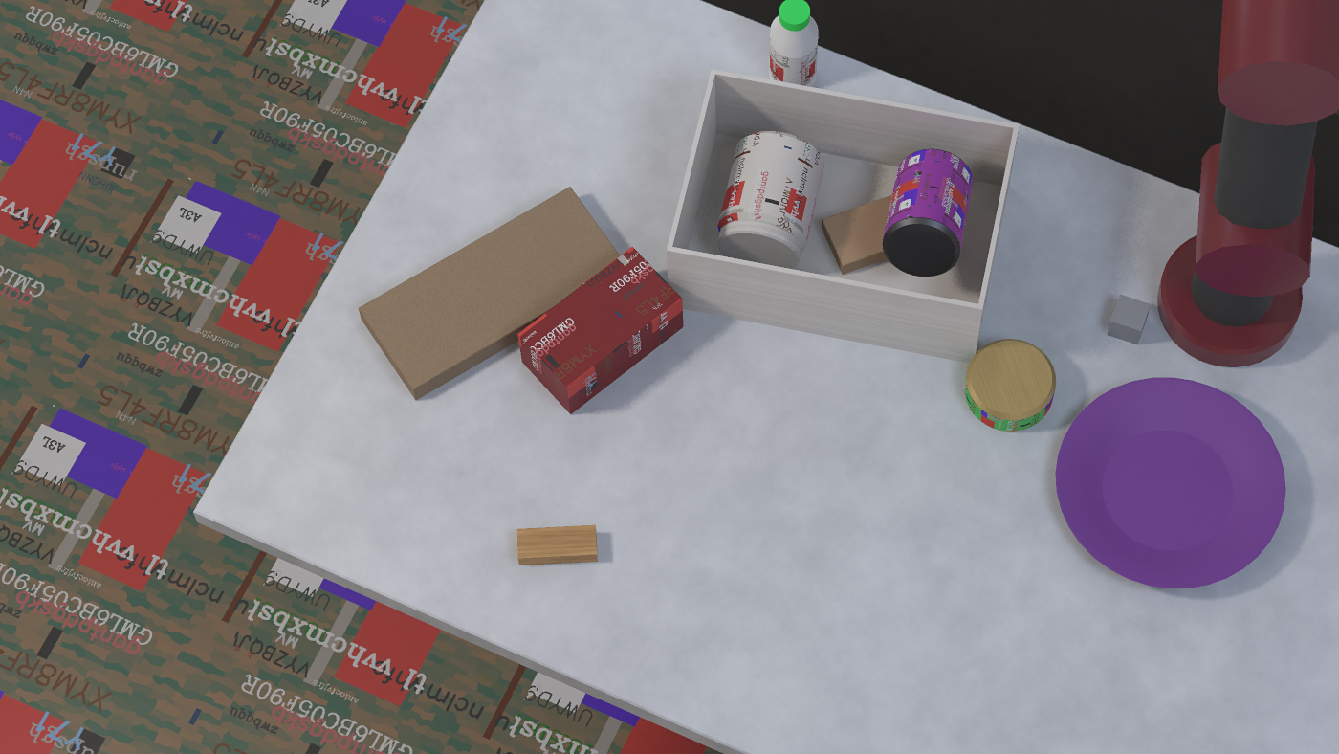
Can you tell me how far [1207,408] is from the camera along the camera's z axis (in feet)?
9.63

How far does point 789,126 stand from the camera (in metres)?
3.04

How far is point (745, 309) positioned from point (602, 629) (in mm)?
345

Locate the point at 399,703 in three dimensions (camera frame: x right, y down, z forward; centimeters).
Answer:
(-32.6, 39.4, 373.5)

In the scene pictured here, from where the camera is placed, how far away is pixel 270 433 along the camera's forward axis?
2.96m

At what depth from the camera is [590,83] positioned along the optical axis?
10.229 feet

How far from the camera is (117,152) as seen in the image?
406.2 centimetres

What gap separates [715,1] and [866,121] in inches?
34.14

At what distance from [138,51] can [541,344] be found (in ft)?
4.58

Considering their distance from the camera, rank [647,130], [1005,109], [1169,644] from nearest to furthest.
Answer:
[1169,644], [647,130], [1005,109]

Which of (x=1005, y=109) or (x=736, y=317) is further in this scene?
(x=1005, y=109)

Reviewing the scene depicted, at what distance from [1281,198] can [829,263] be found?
488mm

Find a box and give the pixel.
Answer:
(487, 293)

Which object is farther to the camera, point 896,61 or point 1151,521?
point 896,61

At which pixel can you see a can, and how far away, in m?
[928, 212], 2.906 m

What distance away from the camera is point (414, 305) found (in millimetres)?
2988

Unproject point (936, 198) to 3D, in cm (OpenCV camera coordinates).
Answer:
(25.2, -16.8, 292.3)

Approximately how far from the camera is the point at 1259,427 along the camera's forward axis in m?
2.92

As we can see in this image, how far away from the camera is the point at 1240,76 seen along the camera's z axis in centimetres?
250.6
